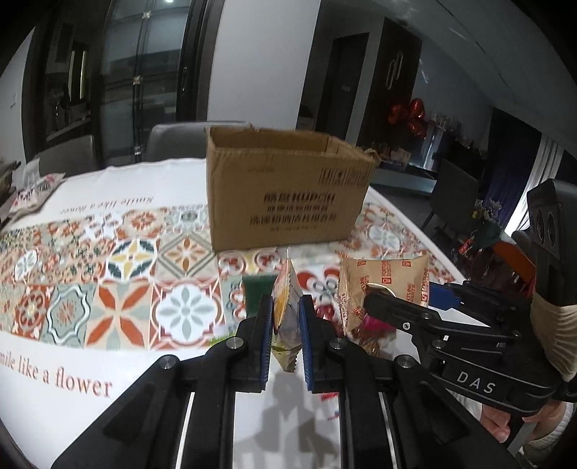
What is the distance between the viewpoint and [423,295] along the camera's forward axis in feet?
0.46

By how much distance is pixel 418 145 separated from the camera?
2509mm

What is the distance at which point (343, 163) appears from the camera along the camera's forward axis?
0.27m

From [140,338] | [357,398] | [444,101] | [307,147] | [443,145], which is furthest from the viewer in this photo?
[443,145]

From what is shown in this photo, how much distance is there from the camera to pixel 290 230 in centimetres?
32.7

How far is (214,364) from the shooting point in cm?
6.5

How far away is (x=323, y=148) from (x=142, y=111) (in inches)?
54.48

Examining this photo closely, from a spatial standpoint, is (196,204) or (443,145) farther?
(443,145)

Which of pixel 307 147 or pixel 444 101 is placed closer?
pixel 307 147

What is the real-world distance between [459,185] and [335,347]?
156.4cm

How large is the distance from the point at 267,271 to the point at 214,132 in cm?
24.0

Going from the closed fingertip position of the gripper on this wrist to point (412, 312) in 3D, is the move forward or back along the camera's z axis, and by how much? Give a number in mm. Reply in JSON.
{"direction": "back", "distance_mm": 20}

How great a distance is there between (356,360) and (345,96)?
10.730 feet

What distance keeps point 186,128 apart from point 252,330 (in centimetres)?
73.3

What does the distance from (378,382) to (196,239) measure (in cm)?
32.4

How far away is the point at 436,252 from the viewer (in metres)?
0.41

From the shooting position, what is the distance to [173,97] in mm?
1057

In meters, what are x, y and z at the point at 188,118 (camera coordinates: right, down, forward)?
(-0.633, -0.824, 1.163)

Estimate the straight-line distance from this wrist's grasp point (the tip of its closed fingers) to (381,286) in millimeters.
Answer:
70

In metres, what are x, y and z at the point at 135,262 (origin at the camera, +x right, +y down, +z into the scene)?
(-0.219, 0.024, 0.268)

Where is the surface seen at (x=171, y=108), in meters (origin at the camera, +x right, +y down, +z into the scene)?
(-0.744, -0.894, 1.098)

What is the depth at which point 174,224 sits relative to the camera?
349mm

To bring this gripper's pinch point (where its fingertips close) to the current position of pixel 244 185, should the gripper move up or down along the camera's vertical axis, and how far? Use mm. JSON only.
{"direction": "up", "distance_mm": 105}

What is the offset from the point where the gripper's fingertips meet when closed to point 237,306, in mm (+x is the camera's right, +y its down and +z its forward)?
(-56, 37, 120)

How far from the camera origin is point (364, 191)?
32.0cm

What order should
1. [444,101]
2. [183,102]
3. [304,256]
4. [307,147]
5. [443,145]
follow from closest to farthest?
[304,256], [307,147], [183,102], [444,101], [443,145]

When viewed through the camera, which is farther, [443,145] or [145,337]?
[443,145]
